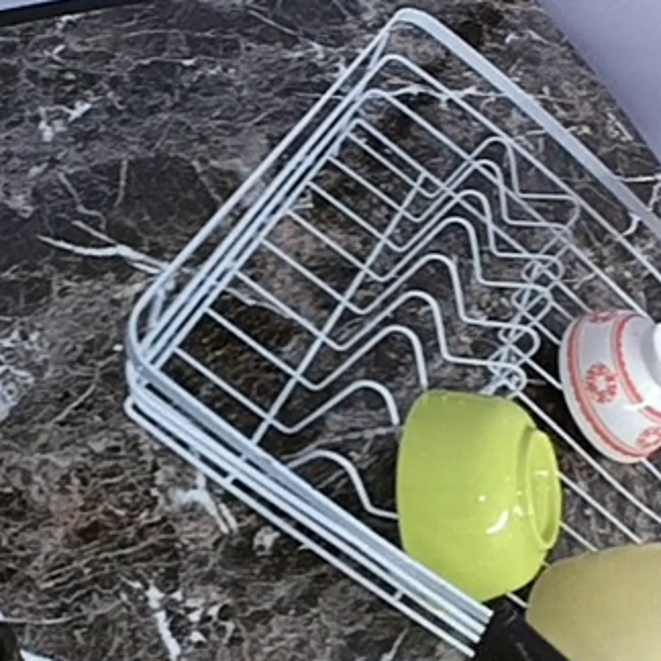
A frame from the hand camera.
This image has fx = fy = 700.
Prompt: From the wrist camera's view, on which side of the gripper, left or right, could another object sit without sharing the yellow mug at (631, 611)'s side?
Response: Left.

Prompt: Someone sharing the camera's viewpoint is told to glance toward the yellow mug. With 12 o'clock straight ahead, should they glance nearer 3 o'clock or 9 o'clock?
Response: 3 o'clock.

